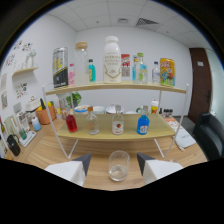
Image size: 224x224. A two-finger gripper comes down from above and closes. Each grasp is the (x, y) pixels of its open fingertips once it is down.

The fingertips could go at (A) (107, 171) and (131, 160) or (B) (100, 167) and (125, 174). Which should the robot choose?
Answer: A

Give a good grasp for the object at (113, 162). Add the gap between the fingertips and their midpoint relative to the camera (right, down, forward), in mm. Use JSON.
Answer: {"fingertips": [[105, 163], [132, 163]], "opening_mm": 85, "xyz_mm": [22, 159, 238]}

